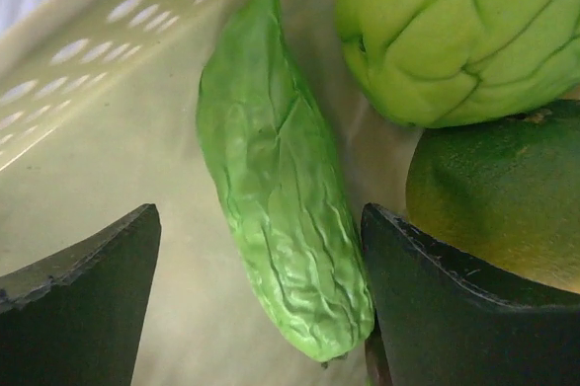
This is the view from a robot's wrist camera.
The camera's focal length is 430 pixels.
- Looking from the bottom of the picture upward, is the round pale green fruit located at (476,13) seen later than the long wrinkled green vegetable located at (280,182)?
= yes
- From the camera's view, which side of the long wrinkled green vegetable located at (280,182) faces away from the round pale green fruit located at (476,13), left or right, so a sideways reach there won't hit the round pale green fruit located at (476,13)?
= left
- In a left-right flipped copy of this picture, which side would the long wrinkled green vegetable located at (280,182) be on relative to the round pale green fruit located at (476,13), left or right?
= right
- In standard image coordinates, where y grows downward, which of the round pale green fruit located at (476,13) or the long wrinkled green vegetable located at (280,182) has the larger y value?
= the long wrinkled green vegetable
